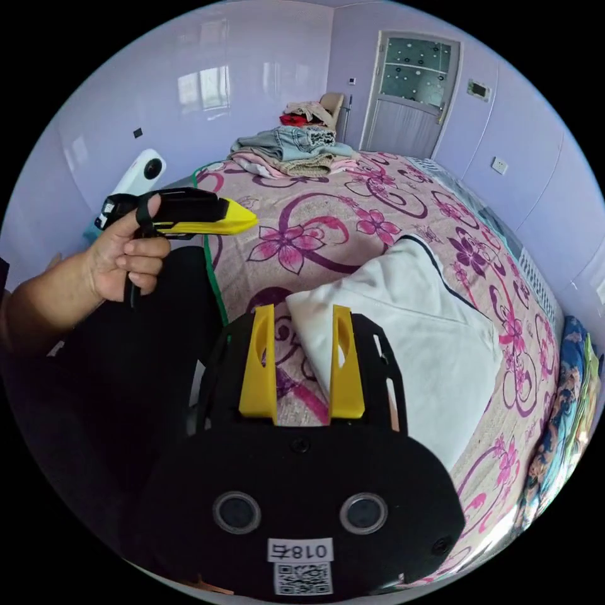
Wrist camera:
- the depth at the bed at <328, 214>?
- around 13.2 in
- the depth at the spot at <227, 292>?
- around 10.0 in
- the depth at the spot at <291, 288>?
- around 10.0 in
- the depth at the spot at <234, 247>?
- around 11.3 in
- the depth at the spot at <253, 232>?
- around 11.7 in
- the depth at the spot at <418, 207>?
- around 16.5 in
